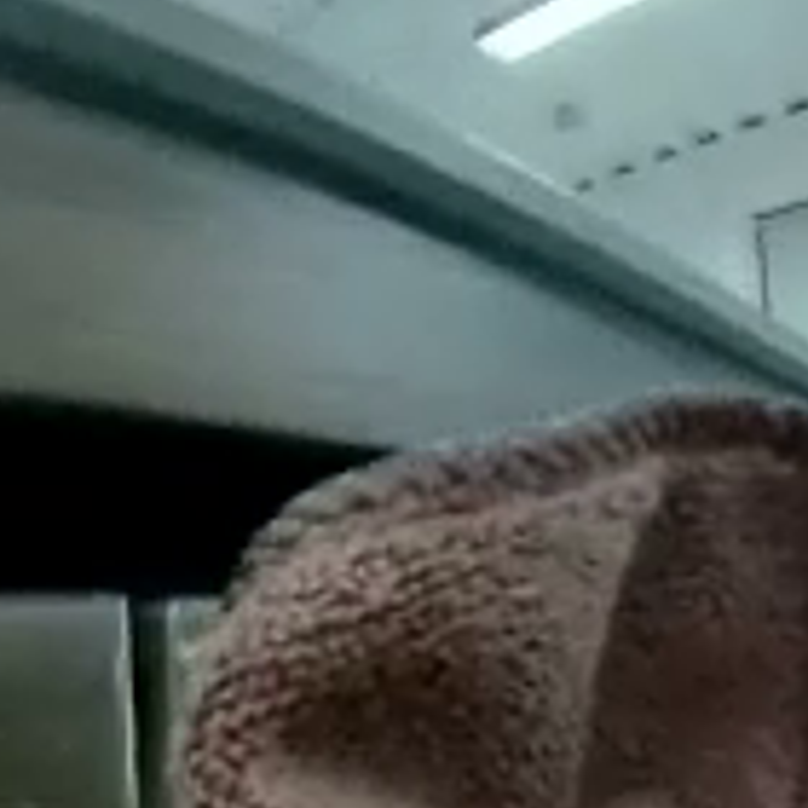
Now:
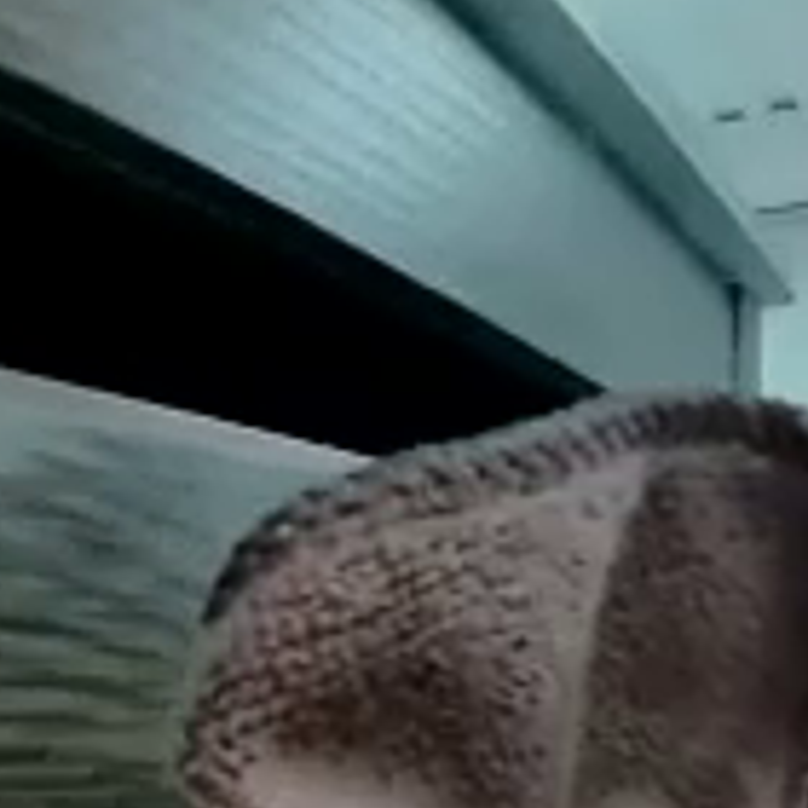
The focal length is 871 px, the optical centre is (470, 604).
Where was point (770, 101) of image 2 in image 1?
out of view
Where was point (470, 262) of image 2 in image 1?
hidden
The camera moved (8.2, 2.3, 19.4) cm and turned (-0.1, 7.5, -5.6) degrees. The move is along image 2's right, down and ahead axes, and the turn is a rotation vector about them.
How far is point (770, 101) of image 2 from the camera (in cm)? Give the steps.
Same point in image 1: out of view, so can't triangulate
Estimated depth ~ 320.5 cm
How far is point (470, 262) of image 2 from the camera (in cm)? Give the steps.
Same point in image 1: hidden, so can't triangulate
Estimated depth ~ 12.5 cm
